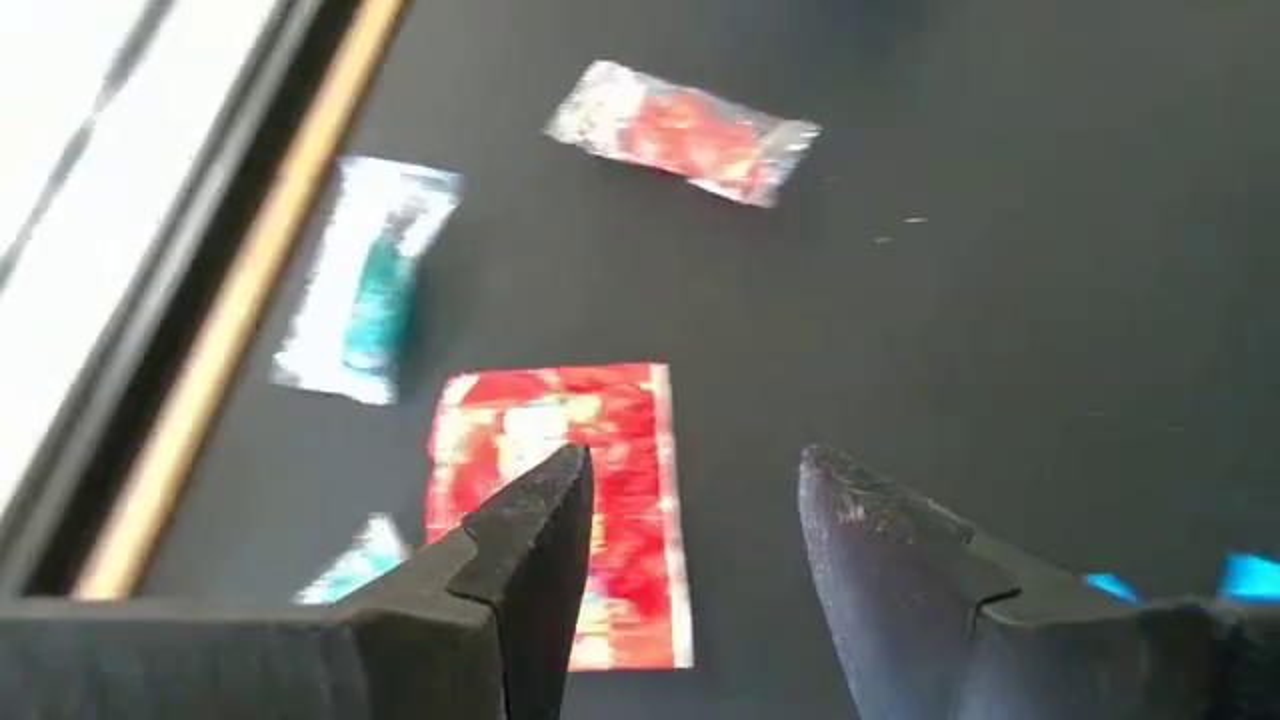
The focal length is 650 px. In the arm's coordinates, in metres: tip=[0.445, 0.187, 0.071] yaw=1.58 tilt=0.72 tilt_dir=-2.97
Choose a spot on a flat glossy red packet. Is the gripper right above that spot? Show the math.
Flat glossy red packet: at (631, 499)
Where the gripper would land: (720, 529)
Error right in the image: about -0.024 m
Error up in the image: about 0.008 m
Image right, in the arm's axes = (cos(yaw), sin(yaw)) = (cos(1.58), sin(1.58)) = (-0.009, 1.000)
Image up, in the arm's axes = (-sin(yaw), cos(yaw)) = (-1.000, -0.009)
Move = error right * image right + error up * image up = -0.024 * (-0.009, 1.000) + 0.008 * (-1.000, -0.009) = (-0.008, -0.024) m
Goal = tip + move = (0.445, 0.187) + (-0.008, -0.024) = (0.437, 0.163) m
Distance to move = sqrt((-0.008)^2 + (-0.024)^2) = 0.025 m
Lined up (within 0.02 m)? 0.025 >= 0.02, so no
